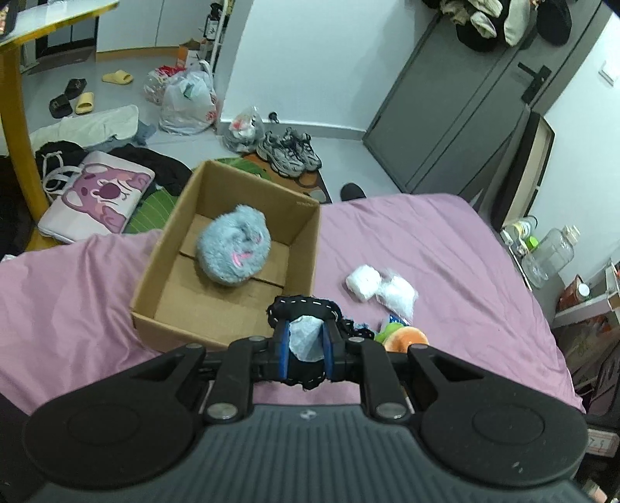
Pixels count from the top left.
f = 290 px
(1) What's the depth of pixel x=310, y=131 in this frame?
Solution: 143cm
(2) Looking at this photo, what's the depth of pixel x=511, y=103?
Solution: 84cm
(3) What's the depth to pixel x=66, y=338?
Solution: 22cm
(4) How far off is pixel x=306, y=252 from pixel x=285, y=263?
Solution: 6cm
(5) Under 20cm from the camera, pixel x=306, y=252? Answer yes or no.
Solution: no
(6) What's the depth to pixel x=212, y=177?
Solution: 32cm
